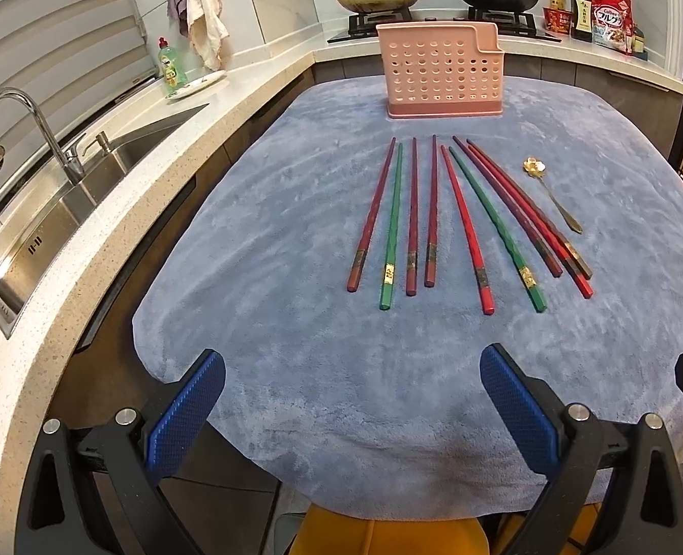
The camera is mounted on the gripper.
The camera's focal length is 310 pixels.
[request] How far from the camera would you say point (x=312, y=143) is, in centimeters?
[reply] 42 centimeters
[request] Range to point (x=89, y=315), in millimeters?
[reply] 257 millimeters
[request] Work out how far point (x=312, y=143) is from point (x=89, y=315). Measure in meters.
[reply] 0.37 meters
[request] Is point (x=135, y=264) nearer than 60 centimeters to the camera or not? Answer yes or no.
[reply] Yes
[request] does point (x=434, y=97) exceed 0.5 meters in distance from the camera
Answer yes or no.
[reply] No
